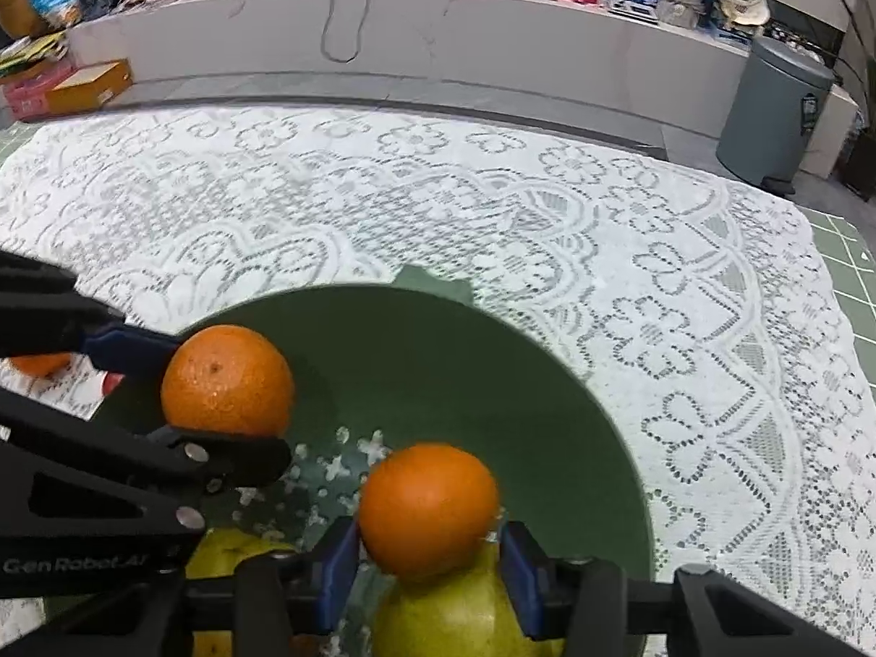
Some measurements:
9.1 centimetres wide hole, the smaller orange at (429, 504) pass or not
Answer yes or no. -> Yes
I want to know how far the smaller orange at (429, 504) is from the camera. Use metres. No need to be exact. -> About 0.13 metres.
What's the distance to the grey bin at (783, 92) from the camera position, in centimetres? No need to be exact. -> The grey bin at (783, 92) sits about 99 centimetres away.
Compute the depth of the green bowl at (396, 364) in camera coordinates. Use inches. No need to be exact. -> The camera is 9 inches from the green bowl at (396, 364).
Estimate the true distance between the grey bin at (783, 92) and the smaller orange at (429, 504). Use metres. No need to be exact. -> About 1.48 metres, straight-line.
